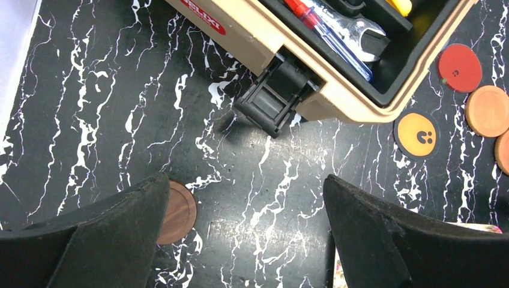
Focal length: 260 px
**To look directly at the wrench seen at (350, 28), should a person sharing the camera's viewpoint turn left or right?**
right

**Would a small rightward shift of the gripper, as seen by the wrist camera, take it away from or toward the wrench seen at (350, 28)?**
toward

